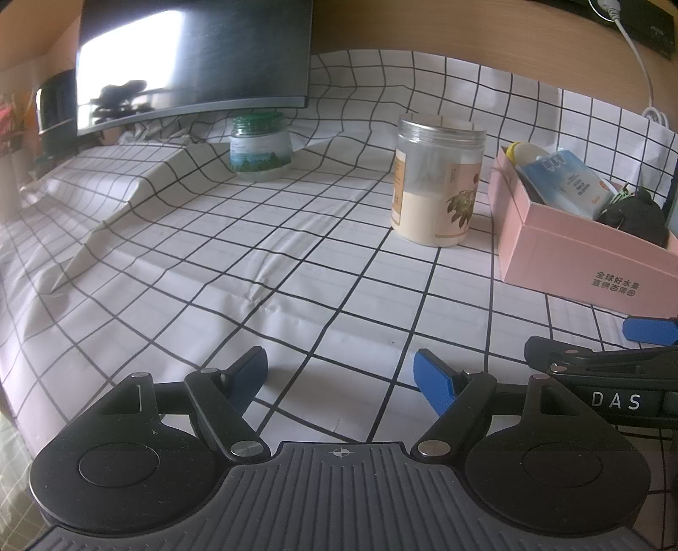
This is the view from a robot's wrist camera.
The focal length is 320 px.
How far back is the monitor near <190, 59> relative to the pack near <568, 182>, as seen by the camera? In centimeters, please.
Approximately 14.6 centimetres.
Estimate the distance from the camera to the small green-lidded jar near <260, 143>. In centimeters, please.
Approximately 35.1 centimetres.
How much farther from the viewer is the spot at pixel <468, 274> than the spot at pixel <574, 373>? In centimeters, please.
I'd say 13.2 centimetres.
In this picture, how far from the camera is the spot at pixel <518, 153>? In centimeters, please.
27.9 centimetres or so.
